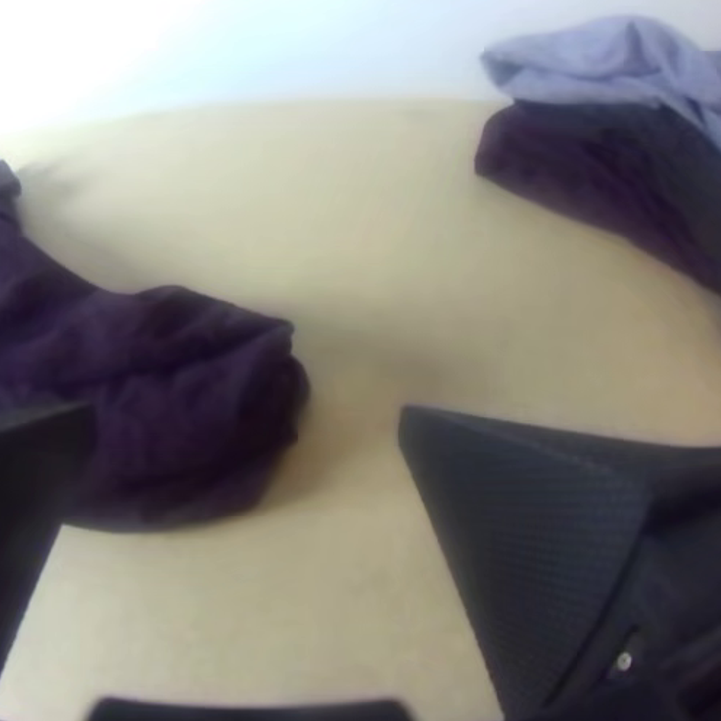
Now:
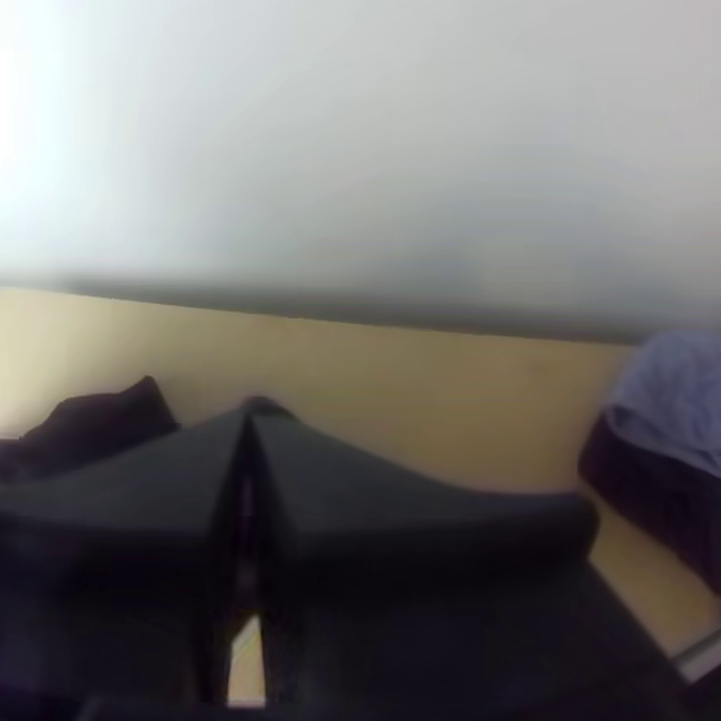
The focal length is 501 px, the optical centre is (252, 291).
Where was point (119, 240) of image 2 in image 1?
[15, 103]
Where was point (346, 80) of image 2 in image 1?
out of view
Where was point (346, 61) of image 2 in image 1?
out of view
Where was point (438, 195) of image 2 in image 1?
out of view
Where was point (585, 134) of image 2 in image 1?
out of view
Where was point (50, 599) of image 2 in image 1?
on the gripper
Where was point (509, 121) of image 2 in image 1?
out of view
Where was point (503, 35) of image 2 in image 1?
out of view
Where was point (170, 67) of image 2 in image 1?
out of view
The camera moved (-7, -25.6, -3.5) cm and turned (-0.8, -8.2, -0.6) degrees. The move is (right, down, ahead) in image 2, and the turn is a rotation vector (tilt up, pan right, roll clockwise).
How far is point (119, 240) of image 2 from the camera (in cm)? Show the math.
In image 1: (15, 103)
Lens distortion: too large to triangulate
Depth by eye ≈ 83.9 cm
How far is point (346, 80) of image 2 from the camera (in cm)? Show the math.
In image 1: out of view, so can't triangulate
Depth by eye ≈ 48.4 cm
